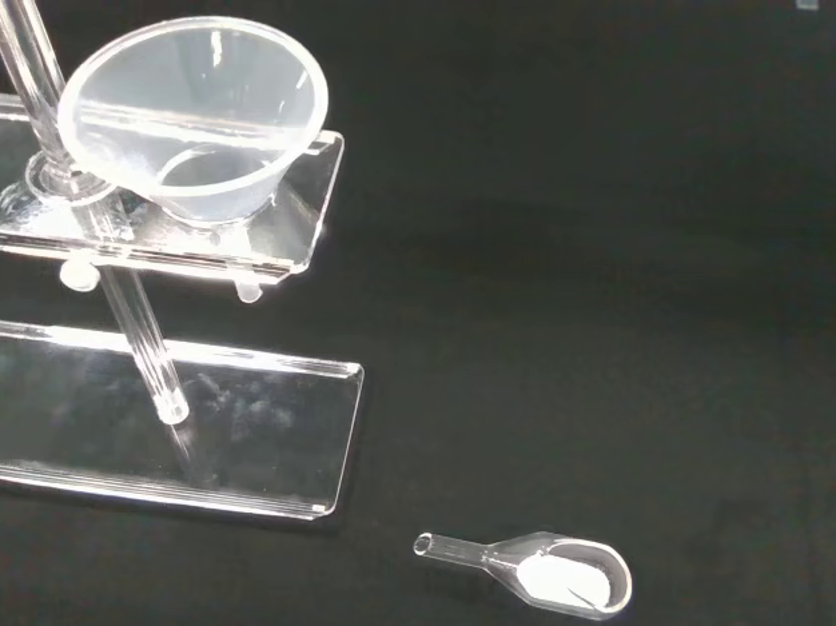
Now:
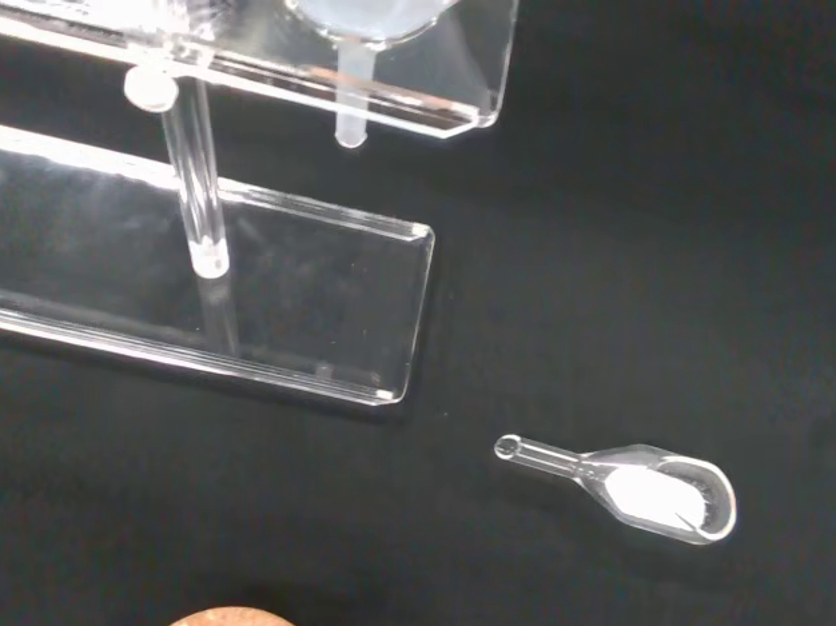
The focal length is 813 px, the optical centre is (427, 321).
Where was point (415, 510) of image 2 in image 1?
[345, 607]
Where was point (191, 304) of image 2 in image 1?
[156, 447]
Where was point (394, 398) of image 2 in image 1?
[326, 510]
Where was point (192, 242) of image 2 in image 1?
[156, 396]
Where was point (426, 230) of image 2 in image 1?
[358, 367]
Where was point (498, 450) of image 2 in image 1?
[416, 548]
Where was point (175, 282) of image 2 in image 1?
[145, 429]
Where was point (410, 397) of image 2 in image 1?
[342, 508]
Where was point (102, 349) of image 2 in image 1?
[83, 490]
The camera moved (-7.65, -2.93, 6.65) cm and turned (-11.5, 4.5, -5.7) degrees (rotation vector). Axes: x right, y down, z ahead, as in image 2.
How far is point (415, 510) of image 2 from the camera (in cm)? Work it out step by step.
In image 1: (345, 607)
Lens distortion: small
Corrected for the turn = (345, 607) rotated by (11.5, -4.5, 5.7) degrees = (266, 424)
Parallax in x = 266 - 415 = -149 px
Pixels from centre = 266 - 427 = -161 px
Depth = (focal length * move right - pixels from centre * move ahead) / parallax = (813 * (-7.65) - (-161) * 6.65) / (-149) = (-6219.45 - (-1070.65)) / (-149) = -5148.8 / (-149) = 34.6 cm
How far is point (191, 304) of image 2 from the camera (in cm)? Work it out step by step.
In image 1: (156, 447)
Lens distortion: small
Corrected for the turn = (156, 447) rotated by (11.5, -4.5, 5.7) degrees = (82, 253)
Parallax in x = 82 - 191 = -109 px
Pixels from centre = 82 - 427 = -345 px
Depth = (focal length * move right - pixels from centre * move ahead) / parallax = (813 * (-7.65) - (-345) * 6.65) / (-109) = (-6219.45 - (-2294.25)) / (-109) = -3925.2 / (-109) = 36.0 cm
